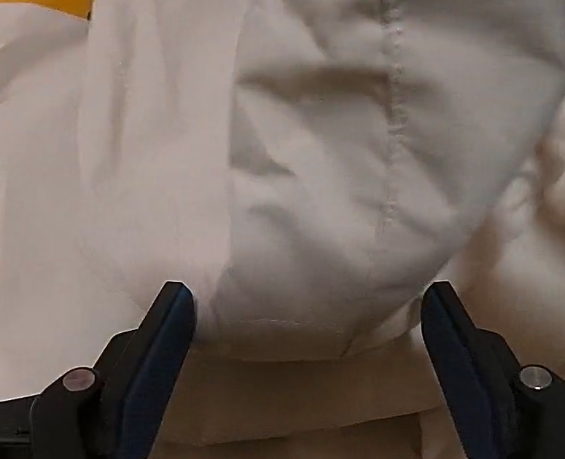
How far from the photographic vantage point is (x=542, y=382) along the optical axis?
7.3cm

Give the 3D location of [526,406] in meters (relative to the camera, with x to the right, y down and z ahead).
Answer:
(0.044, 0.034, 0.070)

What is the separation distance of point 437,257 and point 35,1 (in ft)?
0.811

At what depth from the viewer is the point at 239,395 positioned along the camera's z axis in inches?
5.71

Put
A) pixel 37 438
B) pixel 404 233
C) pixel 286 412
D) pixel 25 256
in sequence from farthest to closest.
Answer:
pixel 25 256 > pixel 286 412 > pixel 404 233 > pixel 37 438

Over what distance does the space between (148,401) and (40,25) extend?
0.652 feet

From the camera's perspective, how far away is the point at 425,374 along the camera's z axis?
0.145 meters

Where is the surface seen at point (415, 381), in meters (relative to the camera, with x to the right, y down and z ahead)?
(0.045, 0.054, 0.146)

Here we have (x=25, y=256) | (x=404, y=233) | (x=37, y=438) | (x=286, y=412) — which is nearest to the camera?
(x=37, y=438)

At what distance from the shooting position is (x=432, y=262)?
9.9cm

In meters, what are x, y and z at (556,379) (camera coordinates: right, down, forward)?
(0.052, 0.031, 0.072)

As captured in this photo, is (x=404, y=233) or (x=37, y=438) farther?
(x=404, y=233)

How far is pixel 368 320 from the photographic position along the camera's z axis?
0.361ft

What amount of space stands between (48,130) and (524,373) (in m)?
0.201

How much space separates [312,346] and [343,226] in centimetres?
4.0

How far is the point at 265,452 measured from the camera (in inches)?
5.98

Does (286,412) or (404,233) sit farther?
(286,412)

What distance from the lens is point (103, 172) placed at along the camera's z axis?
0.492ft

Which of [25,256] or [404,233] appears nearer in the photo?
[404,233]

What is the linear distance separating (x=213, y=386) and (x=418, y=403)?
0.071m

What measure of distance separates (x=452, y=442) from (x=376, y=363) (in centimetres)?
5.3

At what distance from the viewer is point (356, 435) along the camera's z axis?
158mm

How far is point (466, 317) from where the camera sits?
9.5 centimetres
